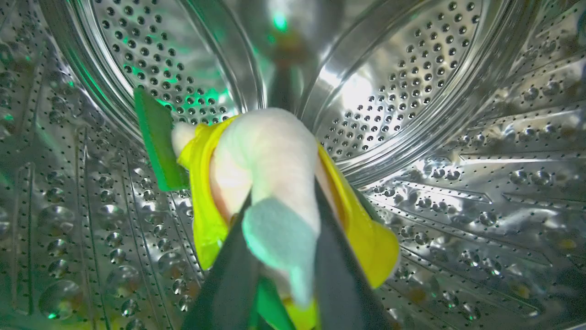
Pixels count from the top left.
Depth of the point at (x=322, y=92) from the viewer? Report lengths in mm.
roughly 322mm

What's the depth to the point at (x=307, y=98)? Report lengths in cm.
roughly 32.1cm

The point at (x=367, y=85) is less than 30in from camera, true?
yes

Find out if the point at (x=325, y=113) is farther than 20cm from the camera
yes

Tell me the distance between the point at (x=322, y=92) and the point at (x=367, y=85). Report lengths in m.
roughly 0.063m

